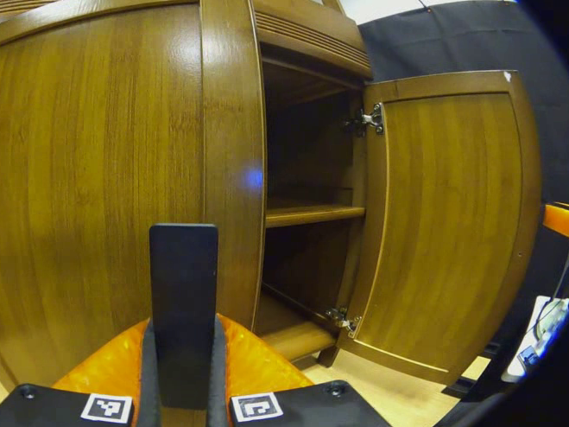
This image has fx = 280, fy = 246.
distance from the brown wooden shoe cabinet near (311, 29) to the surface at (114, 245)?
15.4 inches
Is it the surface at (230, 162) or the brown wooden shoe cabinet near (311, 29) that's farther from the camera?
the brown wooden shoe cabinet near (311, 29)
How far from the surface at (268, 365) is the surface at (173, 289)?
2.1 inches
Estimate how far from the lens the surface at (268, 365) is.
3.6 inches
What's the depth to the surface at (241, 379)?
3.2 inches
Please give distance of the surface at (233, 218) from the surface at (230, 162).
1.4 inches
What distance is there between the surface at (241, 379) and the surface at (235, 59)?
7.0 inches
